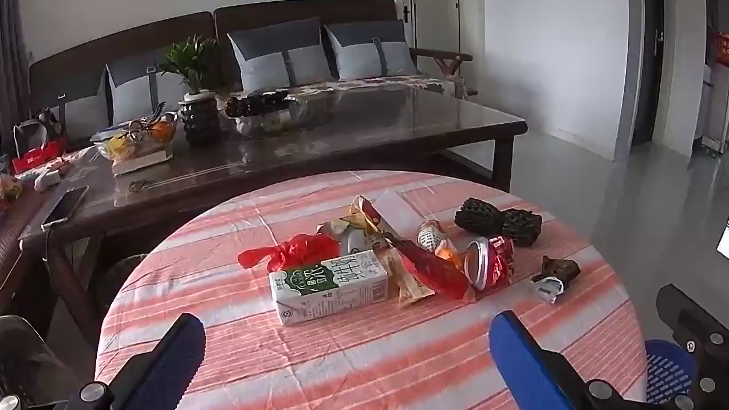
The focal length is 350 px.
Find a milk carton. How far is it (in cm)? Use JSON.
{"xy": [328, 292], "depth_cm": 34.8}
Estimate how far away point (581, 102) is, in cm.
208.4
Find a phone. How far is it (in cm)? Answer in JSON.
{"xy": [65, 206], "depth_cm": 57.8}
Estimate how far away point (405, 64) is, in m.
2.208
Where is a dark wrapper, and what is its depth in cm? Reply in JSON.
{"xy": [558, 278], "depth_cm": 34.2}
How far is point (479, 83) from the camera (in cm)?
297.5
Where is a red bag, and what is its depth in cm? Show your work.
Position in the image: (291, 252)
Endpoints: (239, 263), (338, 242)
Size in the image = √((338 - 239)² + (263 - 242)²) = 101 px
Physical size ≈ 12.3 cm
Distance = focal length · physical size / size in the image = 350 · 12.3 / 101 = 42.6 cm
